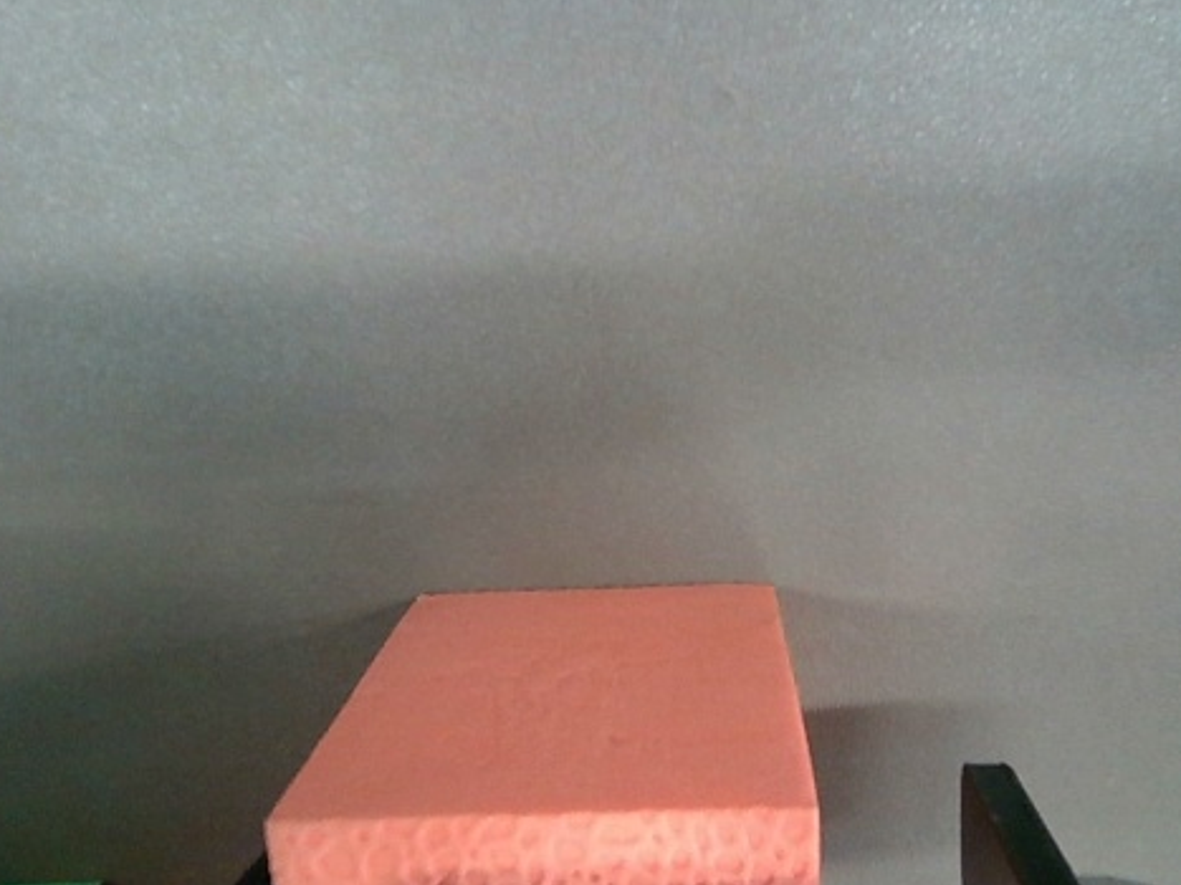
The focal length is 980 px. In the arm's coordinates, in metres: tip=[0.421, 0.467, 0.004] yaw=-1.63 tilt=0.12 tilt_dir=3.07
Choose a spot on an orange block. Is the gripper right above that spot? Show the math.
Orange block: at (560, 833)
Where the gripper would land: (677, 763)
Error right in the picture ~ -0.008 m
Error up in the picture ~ 0.032 m, ignoring height (the point only appears below the landing spot because of the viewpoint)
Picture right, in the arm's axes = (cos(yaw), sin(yaw)) = (cos(-1.63), sin(-1.63)) = (-0.059, -0.998)
Picture up, in the arm's axes = (-sin(yaw), cos(yaw)) = (0.998, -0.059)
Move = error right * picture right + error up * picture up = -0.008 * (-0.059, -0.998) + 0.032 * (0.998, -0.059) = (0.032, 0.006) m
Target = tip + move = (0.421, 0.467) + (0.032, 0.006) = (0.453, 0.473) m
Length of the move = sqrt(0.032**2 + 0.006**2) = 0.033 m
Lined up (within 0.02 m)? 0.033 >= 0.02, so no
